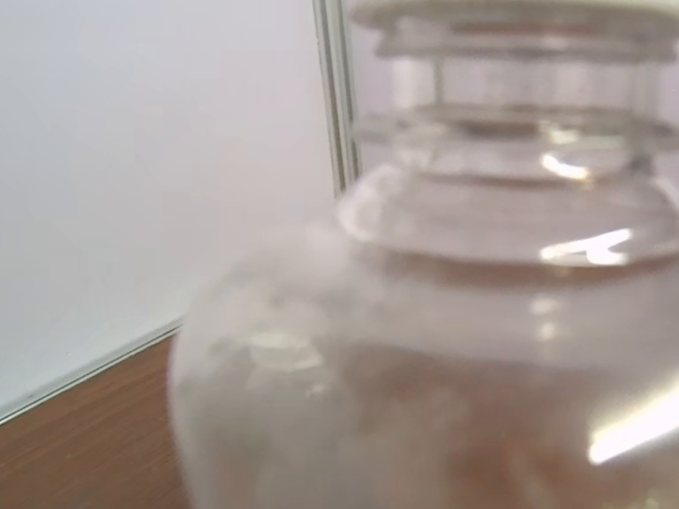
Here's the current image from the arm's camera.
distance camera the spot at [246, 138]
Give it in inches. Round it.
28
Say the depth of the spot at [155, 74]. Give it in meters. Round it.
0.62
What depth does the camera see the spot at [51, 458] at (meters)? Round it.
0.50
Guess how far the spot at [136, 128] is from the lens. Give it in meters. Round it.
0.62
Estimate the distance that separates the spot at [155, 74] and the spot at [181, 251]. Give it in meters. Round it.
0.17
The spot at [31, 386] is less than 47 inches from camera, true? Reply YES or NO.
YES
